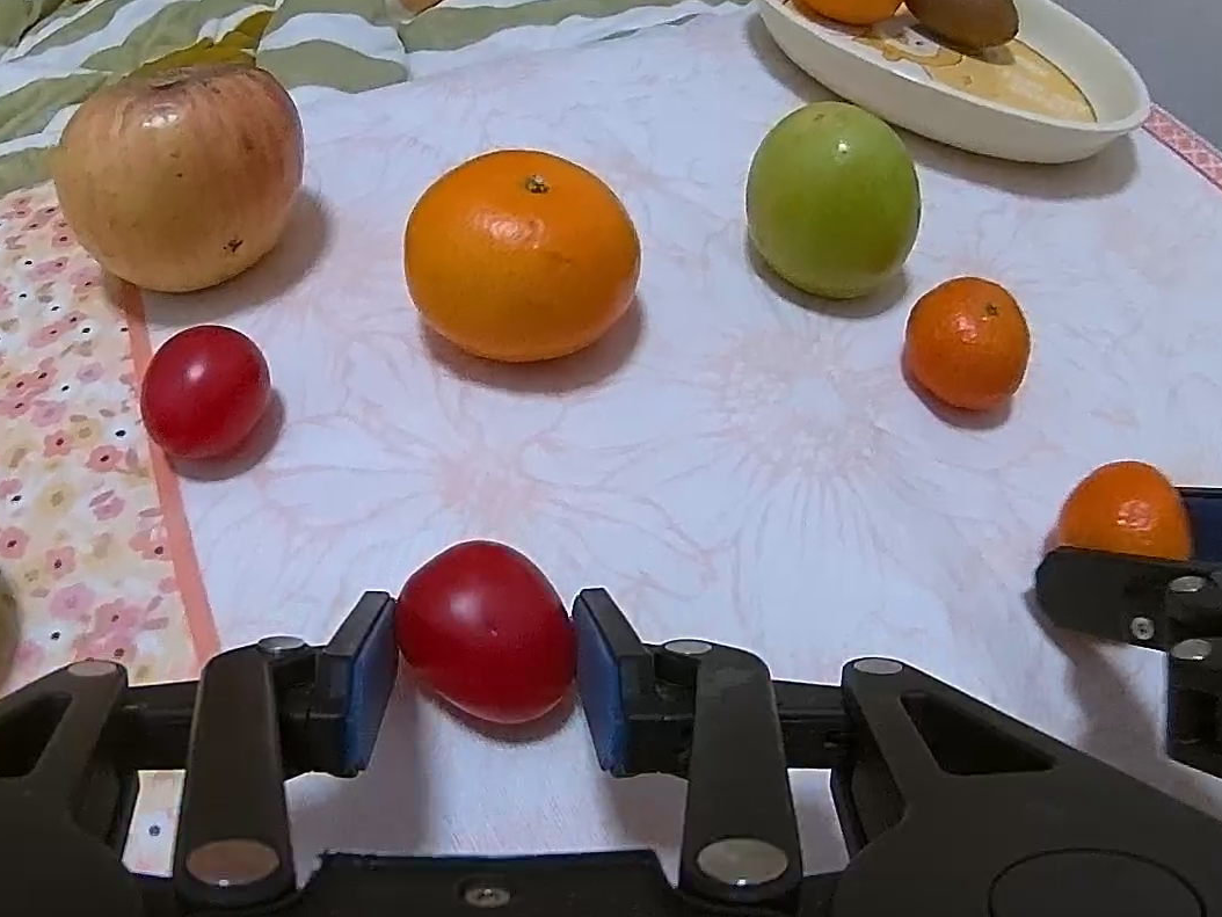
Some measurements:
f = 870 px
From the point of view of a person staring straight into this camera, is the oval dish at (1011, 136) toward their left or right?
left
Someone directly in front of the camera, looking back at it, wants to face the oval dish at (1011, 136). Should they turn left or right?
left
